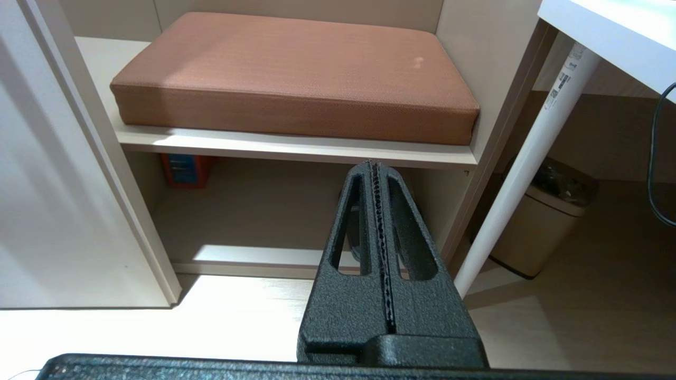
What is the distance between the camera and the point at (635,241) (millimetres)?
Estimated at 1108 mm.

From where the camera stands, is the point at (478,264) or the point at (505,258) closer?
The point at (478,264) is closest.

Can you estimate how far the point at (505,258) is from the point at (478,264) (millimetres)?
I'd say 311 mm.

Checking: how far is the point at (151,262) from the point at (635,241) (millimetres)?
~1433 mm

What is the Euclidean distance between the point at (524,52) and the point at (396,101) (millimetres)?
Somewhere around 218 mm.

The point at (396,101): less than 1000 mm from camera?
Yes.

